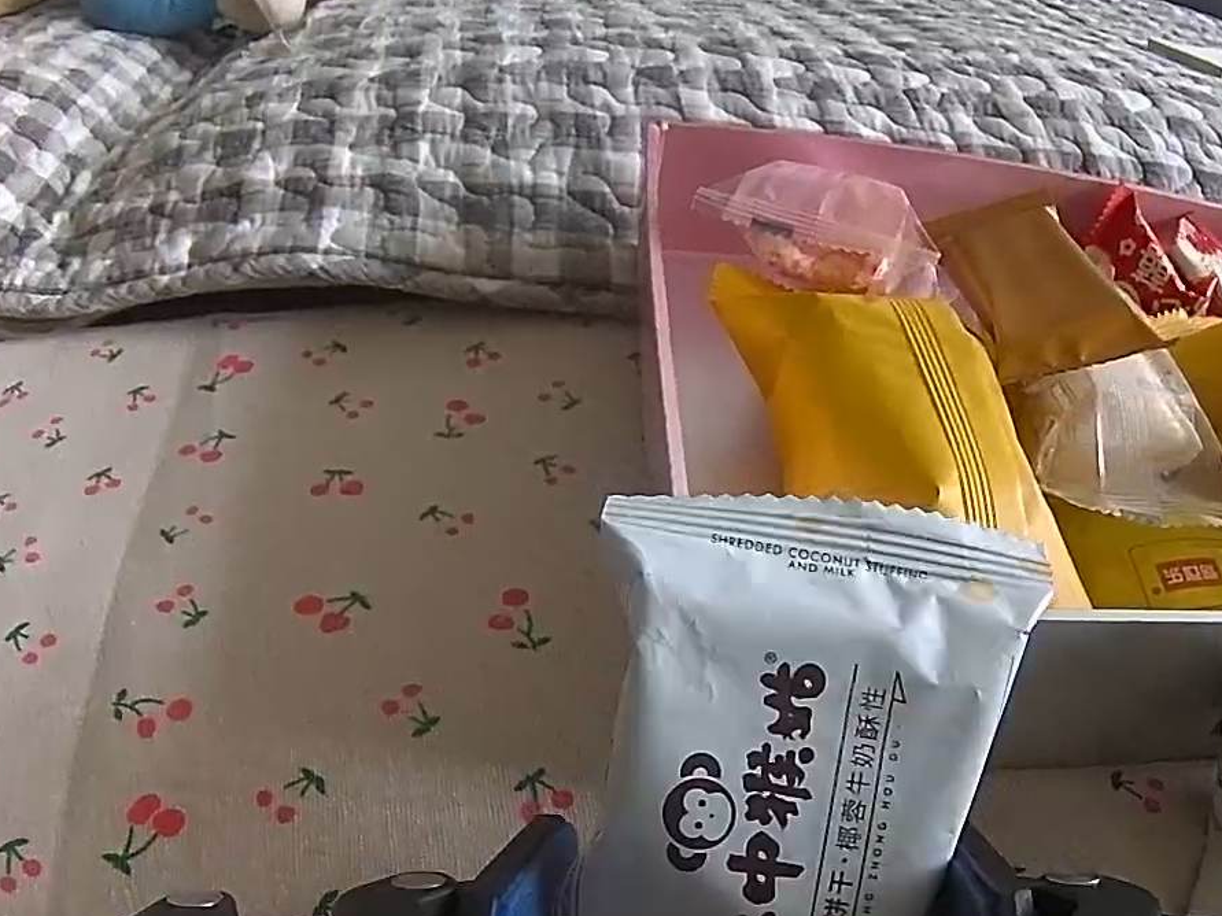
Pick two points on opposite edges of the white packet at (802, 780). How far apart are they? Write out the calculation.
True size ≈ 4.4 cm
Opposite edges: (611, 764), (972, 795)
Size in pixels = √((972 − 611)² + (795 − 764)²) = 362 px
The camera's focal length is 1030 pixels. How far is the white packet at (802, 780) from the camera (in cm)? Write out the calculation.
Depth = focal length × true size ÷ size in pixels = 1030 × 4.4 ÷ 362 = 12.5 cm
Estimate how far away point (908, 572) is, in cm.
12.8
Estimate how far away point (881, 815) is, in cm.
12.0
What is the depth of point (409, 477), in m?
0.244
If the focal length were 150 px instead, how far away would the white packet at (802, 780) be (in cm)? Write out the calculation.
Depth = focal length × true size ÷ size in pixels = 150 × 4.4 ÷ 362 = 1.8 cm
